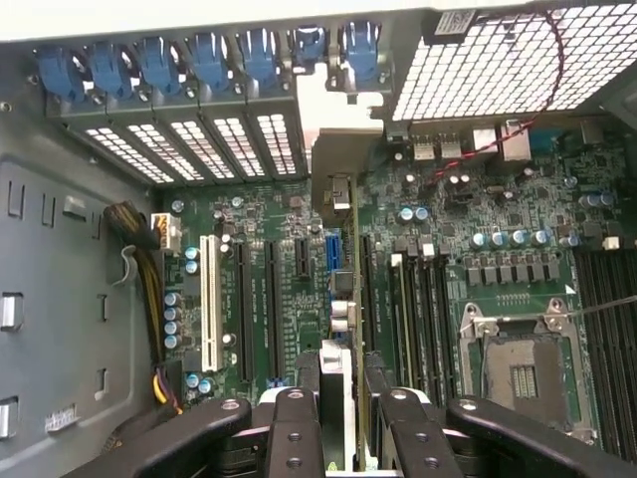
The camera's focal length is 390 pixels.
How distant is the perforated metal cage at <498, 60> from pixel <450, 295>? Measure in millimeters.
Answer: 141mm
the open CPU socket at <523, 363> vs pixel <302, 93>, which is further away
Answer: the open CPU socket at <523, 363>
Estimate the extra distance from the camera to pixel <144, 252> compared with the perforated metal cage at <498, 60>. Measure in millimeters.
Answer: 51mm
Which object has the greater depth, pixel <185, 264> or pixel <34, 102>?
Answer: pixel <185, 264>
Less than 140mm from the camera: is that where pixel <565, 50> is? Write 1 for yes and 0 for no.
Answer: 0
Tell me the distance between the camera and pixel <449, 122>. Measure in millimeters.
Answer: 241mm
At what distance from the camera does pixel <450, 295> appear? Measure in millimeters.
Answer: 257mm
